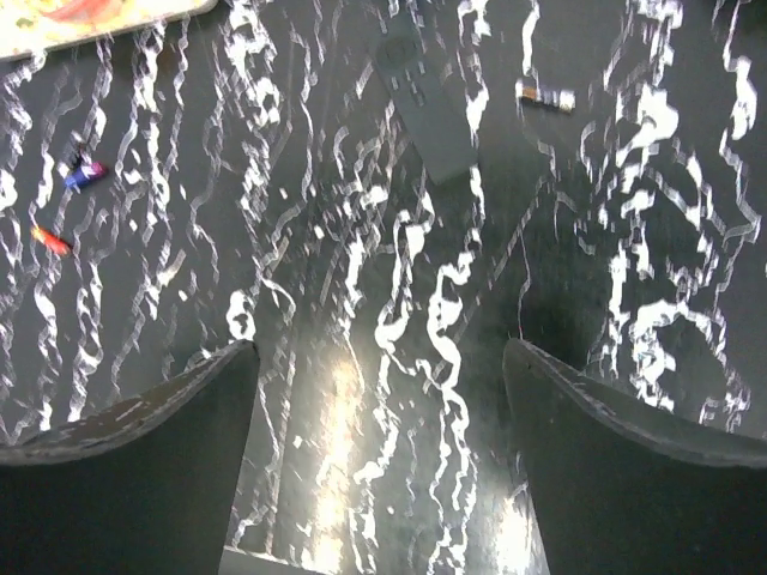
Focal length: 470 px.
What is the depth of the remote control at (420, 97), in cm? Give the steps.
Physical span ≈ 3.8 cm
Edges: (397, 109), (441, 87)
Span in the image = √((441 − 397)² + (109 − 87)²) = 49 px
Distance = focal length × physical span / span in the image = 470 × 3.8 / 49 = 36.4 cm
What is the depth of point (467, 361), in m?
0.34
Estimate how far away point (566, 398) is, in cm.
9.9
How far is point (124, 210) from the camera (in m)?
0.44
